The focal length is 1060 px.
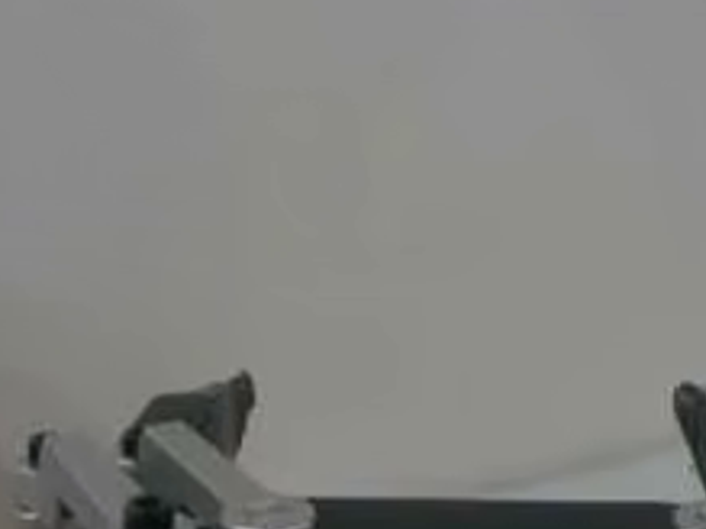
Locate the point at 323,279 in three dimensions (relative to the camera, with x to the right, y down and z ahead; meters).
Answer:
(-0.017, 0.008, 0.699)

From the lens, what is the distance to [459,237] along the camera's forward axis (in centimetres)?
68.1

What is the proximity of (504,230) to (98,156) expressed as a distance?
0.266 m

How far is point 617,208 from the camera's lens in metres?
0.663

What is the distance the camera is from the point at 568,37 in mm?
640

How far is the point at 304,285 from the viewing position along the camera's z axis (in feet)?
2.300

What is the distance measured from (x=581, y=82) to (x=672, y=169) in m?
0.079

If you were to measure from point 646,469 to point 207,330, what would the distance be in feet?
0.966

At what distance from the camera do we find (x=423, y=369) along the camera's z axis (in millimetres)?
706

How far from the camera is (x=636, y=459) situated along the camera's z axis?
0.683 meters

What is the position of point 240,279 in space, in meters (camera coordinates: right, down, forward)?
(-0.072, 0.008, 0.706)

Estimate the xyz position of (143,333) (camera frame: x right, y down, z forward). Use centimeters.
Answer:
(-13.7, 4.4, 72.4)

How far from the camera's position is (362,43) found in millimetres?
656

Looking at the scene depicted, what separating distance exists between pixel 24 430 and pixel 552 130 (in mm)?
410

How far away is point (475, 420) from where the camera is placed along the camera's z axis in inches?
27.98

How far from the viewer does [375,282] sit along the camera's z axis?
0.695 metres
